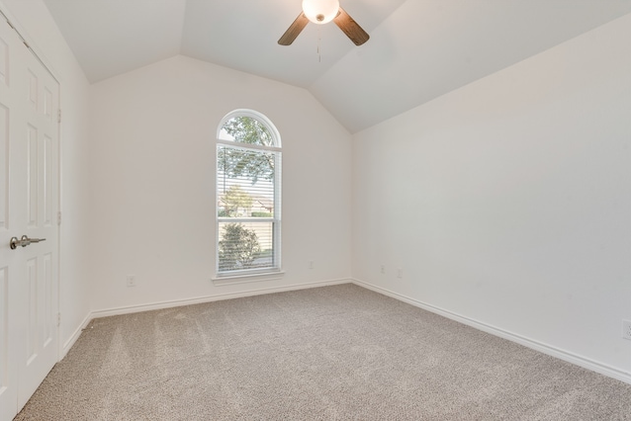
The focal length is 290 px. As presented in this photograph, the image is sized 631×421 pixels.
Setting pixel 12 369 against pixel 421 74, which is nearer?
pixel 12 369

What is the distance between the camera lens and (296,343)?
2500 millimetres

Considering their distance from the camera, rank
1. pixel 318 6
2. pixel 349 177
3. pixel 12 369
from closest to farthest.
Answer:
pixel 12 369 → pixel 318 6 → pixel 349 177

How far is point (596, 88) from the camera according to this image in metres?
2.07

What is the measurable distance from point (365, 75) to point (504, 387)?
3236 mm

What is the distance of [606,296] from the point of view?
203cm

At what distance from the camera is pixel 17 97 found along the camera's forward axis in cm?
156

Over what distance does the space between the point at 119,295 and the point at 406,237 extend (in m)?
3.35

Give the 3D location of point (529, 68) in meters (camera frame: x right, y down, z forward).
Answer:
(1.80, -1.19, 2.45)

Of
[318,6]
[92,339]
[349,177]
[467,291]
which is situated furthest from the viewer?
[349,177]

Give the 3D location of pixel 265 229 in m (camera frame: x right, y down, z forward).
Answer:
(-0.70, 0.27, 4.07)

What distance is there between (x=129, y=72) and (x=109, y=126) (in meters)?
0.63

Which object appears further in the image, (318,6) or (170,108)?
(170,108)

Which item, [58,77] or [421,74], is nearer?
[58,77]

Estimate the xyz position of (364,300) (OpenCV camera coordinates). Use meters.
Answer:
(0.62, 1.15, 3.70)

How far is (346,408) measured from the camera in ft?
5.44

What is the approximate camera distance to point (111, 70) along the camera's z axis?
2949 mm

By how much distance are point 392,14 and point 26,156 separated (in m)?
2.96

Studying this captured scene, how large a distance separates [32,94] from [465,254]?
3.64 m

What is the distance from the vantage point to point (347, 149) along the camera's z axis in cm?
462

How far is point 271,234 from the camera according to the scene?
13.5ft

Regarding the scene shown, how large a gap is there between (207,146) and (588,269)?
150 inches

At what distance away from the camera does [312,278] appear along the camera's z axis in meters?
4.33
